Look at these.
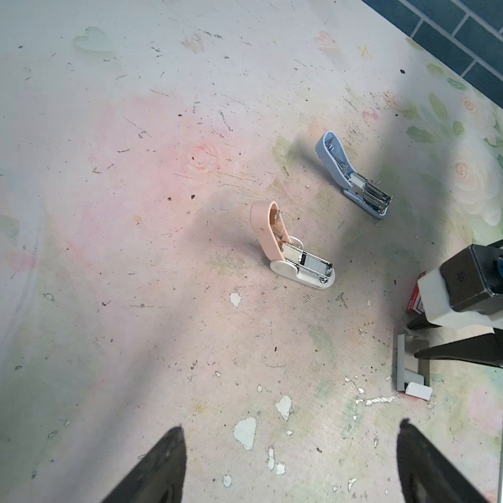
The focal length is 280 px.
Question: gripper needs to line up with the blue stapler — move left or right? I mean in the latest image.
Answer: right

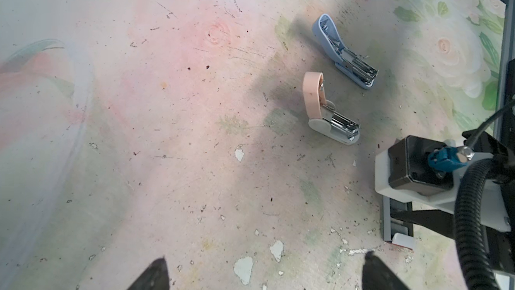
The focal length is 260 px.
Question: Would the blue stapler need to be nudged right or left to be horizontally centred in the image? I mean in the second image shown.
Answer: left

